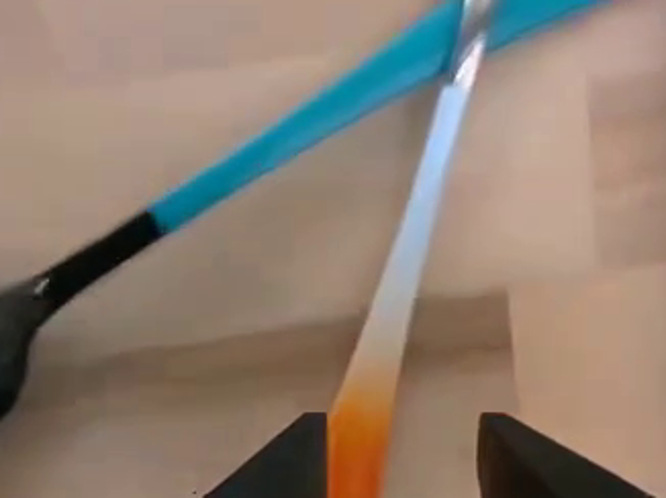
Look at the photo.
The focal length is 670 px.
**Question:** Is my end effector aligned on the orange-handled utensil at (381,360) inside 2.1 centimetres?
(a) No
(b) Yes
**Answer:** b

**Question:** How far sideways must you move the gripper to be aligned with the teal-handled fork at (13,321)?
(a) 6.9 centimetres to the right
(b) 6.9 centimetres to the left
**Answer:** b

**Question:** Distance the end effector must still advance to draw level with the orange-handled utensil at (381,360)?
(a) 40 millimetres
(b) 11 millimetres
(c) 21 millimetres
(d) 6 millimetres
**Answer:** c

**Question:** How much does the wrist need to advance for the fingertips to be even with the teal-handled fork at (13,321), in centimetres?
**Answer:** 1.1 centimetres

